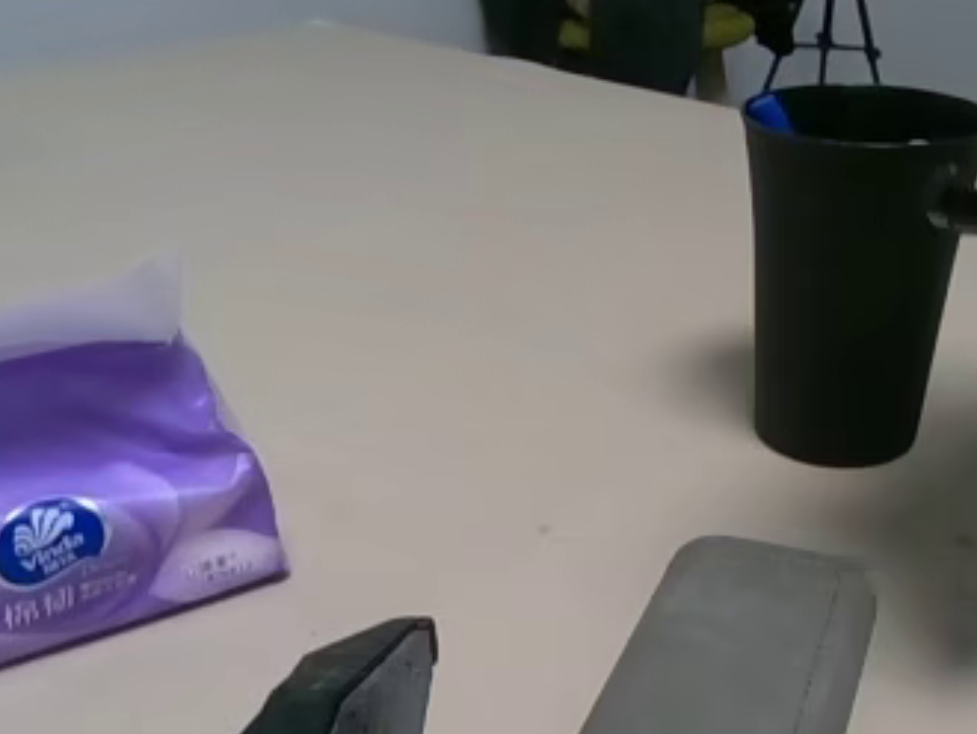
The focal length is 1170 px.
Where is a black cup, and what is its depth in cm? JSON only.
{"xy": [845, 155], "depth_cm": 34.1}
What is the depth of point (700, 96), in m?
1.845
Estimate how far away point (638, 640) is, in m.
0.286
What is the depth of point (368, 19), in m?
1.628
